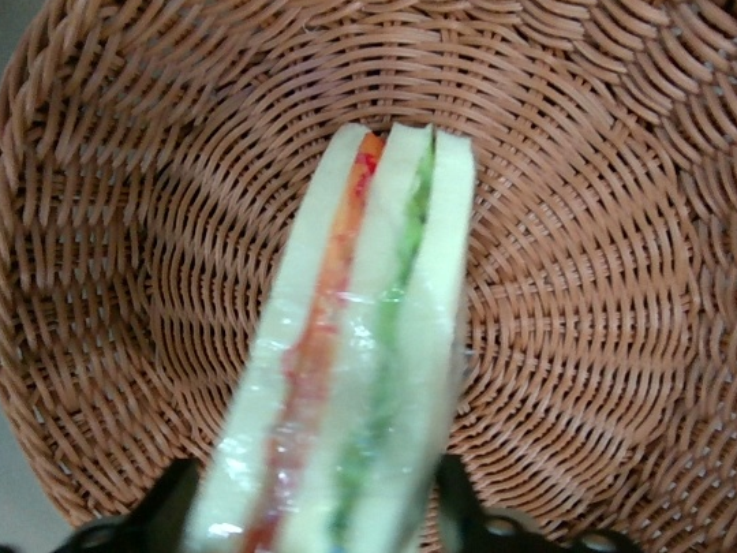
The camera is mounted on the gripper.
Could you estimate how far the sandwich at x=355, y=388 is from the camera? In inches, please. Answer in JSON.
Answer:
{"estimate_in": 5.3}
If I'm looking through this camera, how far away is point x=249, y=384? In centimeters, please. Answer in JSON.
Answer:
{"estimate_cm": 13.4}
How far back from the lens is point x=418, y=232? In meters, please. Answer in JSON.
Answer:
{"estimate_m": 0.149}
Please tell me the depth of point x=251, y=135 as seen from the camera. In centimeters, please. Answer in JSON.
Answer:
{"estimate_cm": 19.7}
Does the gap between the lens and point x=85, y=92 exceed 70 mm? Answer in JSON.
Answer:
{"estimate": true}
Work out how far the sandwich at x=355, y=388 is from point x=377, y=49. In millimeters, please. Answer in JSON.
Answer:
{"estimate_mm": 116}
